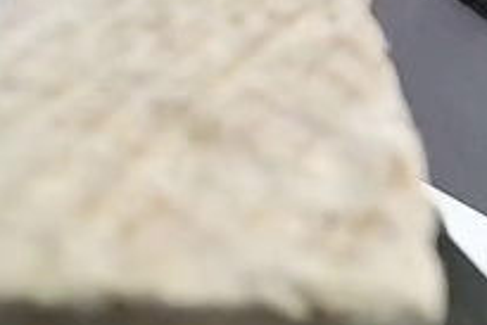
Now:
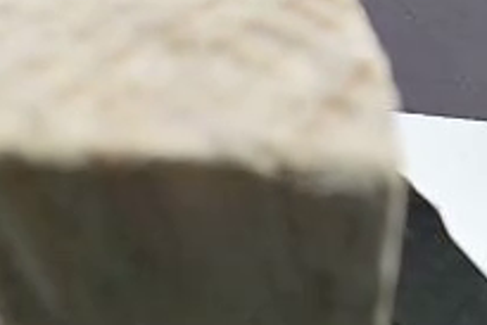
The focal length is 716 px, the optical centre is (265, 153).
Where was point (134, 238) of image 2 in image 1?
moved
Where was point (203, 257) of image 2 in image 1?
moved
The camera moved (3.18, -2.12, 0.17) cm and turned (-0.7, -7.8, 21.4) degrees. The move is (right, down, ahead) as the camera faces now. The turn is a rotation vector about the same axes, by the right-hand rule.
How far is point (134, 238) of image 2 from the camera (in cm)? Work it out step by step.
Same point in image 1: it moved, so can't triangulate
Depth ≈ 5.0 cm
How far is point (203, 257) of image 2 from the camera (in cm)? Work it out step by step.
Same point in image 1: it moved, so can't triangulate
Depth ≈ 5.1 cm
